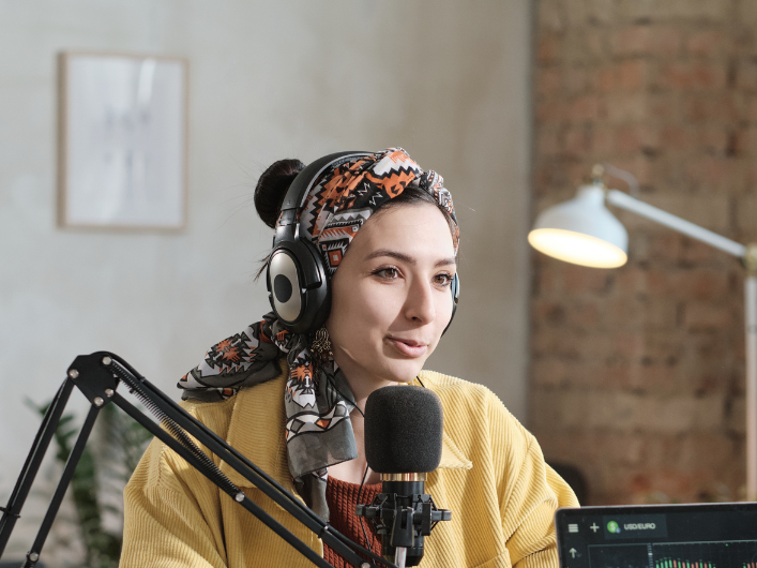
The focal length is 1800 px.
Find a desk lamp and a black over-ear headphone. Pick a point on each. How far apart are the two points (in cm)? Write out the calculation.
Desk lamp: pixel (608, 249), depth ≈ 327.7 cm
Black over-ear headphone: pixel (305, 258), depth ≈ 182.2 cm
Gap across the image ≈ 43.0 cm
Depth gap = 327.7 - 182.2 = 145.5 cm
Distance = √(gap across the image² + depth gap²) = √(43.0² + 145.5²) = 151.7 cm
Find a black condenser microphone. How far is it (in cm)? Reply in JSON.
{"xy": [404, 475], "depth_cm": 159.4}
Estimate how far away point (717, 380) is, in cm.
399.6
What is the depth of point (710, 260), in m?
3.97
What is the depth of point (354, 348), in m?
1.86
